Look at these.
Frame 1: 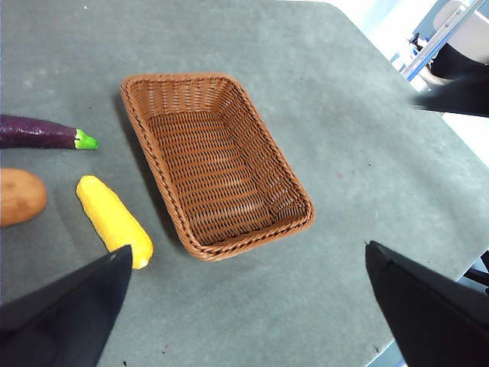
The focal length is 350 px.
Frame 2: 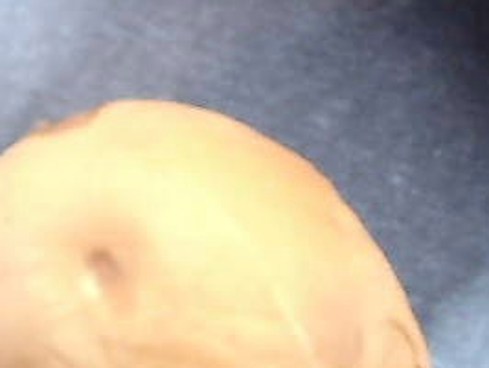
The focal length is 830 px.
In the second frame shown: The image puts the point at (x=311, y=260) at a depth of 3.5 inches.
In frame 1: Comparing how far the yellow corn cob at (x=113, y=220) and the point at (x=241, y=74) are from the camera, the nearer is the yellow corn cob at (x=113, y=220).
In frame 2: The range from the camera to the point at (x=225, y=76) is 5.9 inches.
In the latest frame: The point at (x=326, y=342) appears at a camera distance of 3.4 inches.
